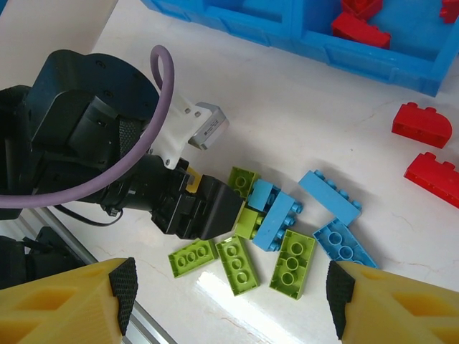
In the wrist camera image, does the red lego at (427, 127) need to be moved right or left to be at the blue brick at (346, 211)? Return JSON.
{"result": "left"}
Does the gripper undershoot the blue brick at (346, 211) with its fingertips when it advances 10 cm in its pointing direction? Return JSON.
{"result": true}
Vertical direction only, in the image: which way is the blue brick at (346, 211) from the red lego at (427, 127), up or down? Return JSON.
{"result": "down"}
